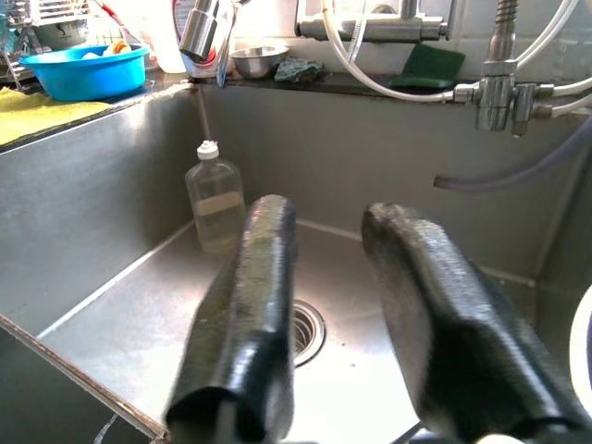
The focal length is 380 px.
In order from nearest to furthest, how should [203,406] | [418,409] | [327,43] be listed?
[203,406] < [418,409] < [327,43]

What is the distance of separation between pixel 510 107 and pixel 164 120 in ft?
1.423

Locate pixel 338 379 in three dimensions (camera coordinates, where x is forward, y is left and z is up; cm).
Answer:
(37.9, -4.3, -16.8)

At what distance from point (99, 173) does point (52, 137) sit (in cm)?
6.8

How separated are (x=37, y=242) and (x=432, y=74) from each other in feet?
1.582

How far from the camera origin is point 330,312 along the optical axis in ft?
1.488

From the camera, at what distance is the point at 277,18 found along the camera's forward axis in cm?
50.2

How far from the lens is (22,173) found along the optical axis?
0.389 m

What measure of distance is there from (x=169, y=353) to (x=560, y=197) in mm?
450

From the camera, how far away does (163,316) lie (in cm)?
46.4

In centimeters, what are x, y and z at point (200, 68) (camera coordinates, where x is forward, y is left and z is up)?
(54.7, 14.0, 21.5)

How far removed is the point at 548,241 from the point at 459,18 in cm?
25.9

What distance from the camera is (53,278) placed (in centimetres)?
44.4

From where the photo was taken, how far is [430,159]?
0.437 metres

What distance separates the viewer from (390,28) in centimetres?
40.8

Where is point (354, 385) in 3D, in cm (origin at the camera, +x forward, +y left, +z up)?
(37.3, -5.9, -17.0)

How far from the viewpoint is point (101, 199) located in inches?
18.64

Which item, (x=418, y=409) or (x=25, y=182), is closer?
(x=418, y=409)

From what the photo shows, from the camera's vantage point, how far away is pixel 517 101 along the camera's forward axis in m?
0.276

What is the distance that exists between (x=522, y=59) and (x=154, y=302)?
50.1 centimetres

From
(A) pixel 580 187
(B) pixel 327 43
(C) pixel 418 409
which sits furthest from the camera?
(B) pixel 327 43

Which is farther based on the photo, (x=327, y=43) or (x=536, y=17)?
(x=327, y=43)

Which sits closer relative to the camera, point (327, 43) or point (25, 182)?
point (25, 182)
